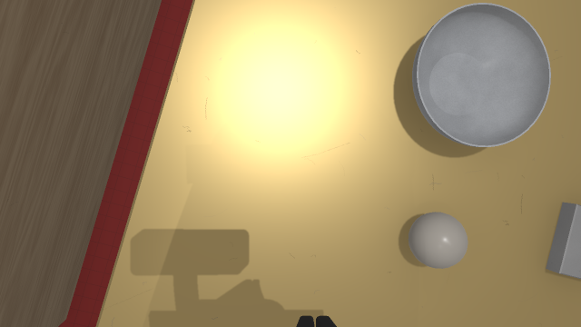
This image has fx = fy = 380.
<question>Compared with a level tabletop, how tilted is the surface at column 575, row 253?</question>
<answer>Around 0°</answer>
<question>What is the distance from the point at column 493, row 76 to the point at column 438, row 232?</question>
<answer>Around 0.13 m</answer>
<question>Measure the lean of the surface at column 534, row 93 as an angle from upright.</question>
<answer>Around 19°</answer>
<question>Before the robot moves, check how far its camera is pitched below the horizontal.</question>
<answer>Around 83°</answer>
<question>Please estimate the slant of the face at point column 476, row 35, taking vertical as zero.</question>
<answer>Around 51°</answer>
